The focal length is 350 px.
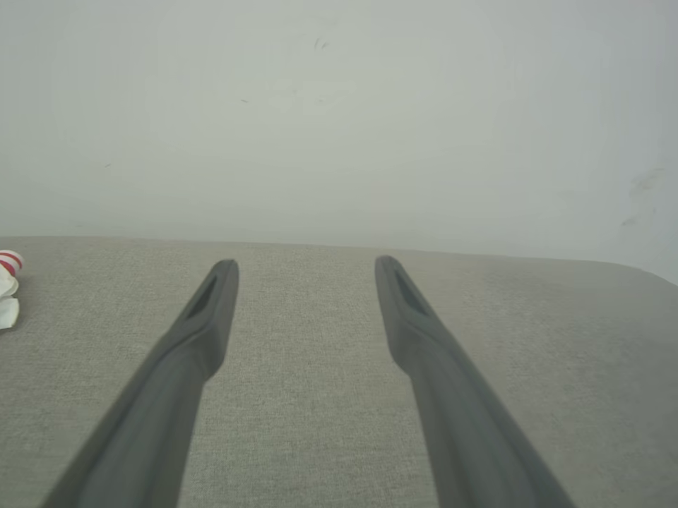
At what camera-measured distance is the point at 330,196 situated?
24.21 inches

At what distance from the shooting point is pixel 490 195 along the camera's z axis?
677 millimetres

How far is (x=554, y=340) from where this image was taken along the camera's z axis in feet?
1.19

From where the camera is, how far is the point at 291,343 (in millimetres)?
298

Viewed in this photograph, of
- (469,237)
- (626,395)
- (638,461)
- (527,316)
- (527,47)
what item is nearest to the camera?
(638,461)

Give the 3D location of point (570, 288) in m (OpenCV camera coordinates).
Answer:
(0.311, 0.046, 0.475)

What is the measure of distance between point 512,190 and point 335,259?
43.7cm

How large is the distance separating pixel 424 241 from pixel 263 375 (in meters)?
0.51

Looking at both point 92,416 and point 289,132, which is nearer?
point 92,416

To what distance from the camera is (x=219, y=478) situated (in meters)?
0.20

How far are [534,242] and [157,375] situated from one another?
0.83m

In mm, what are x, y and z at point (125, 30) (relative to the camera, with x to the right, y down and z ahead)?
(-290, -304, 439)

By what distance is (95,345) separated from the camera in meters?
0.26

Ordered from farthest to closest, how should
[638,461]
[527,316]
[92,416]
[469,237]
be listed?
[469,237], [527,316], [638,461], [92,416]

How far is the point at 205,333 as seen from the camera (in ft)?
0.26

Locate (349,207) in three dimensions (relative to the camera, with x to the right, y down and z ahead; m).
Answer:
(0.019, -0.086, 0.632)

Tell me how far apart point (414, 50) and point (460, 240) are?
36.9cm

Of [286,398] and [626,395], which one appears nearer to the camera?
[286,398]

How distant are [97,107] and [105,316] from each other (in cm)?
36.1

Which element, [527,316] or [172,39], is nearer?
[527,316]

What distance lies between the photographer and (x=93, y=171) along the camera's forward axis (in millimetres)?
521

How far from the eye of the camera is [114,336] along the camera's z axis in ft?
0.90

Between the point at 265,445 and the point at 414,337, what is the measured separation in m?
0.19
